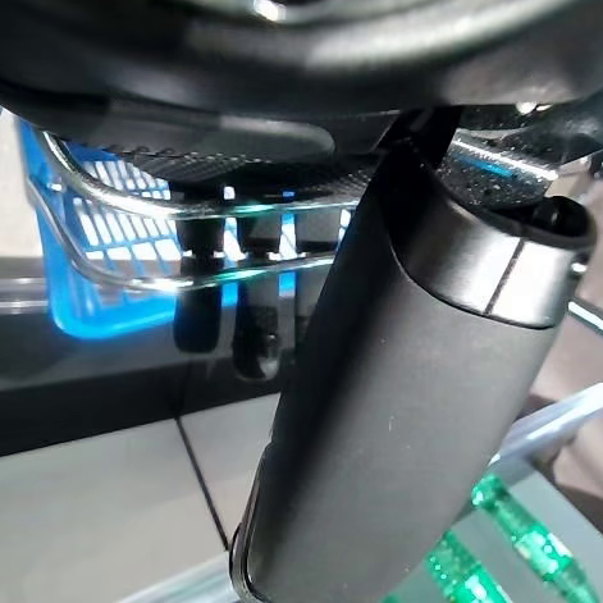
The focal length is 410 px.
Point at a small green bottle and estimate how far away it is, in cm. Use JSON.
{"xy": [549, 558], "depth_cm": 56.9}
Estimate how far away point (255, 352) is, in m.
0.143
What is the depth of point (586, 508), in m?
1.075
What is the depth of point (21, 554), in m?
0.542
